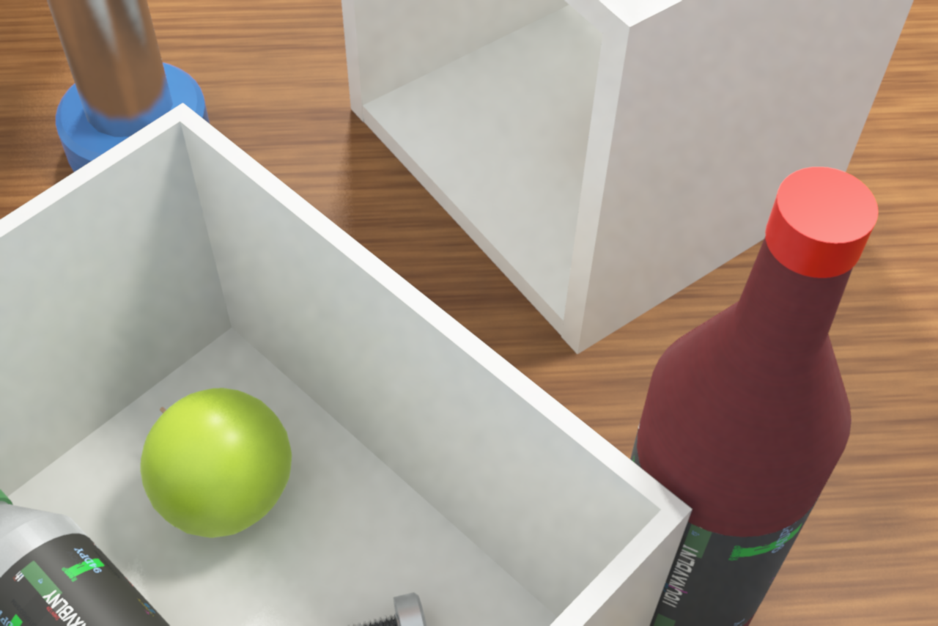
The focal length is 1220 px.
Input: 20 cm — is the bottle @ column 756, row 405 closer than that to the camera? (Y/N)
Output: N
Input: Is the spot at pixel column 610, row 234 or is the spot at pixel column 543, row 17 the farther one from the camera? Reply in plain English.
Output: I'd go with the spot at pixel column 543, row 17.
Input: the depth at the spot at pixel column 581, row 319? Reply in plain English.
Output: The spot at pixel column 581, row 319 sits about 66.9 cm away.
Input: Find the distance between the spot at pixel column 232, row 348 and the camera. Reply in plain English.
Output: Estimated at 69.0 cm.
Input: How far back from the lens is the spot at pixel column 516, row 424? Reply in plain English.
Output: 49.8 cm.
